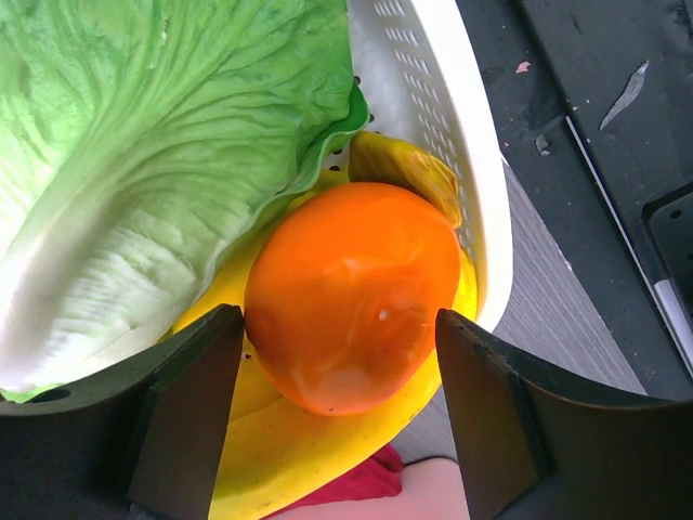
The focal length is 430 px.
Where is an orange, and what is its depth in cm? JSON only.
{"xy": [352, 278], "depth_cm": 12.9}
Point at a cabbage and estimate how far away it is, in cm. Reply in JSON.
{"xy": [165, 124], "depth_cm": 12.1}
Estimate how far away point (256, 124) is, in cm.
13.2
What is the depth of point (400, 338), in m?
0.142
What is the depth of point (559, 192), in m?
0.272
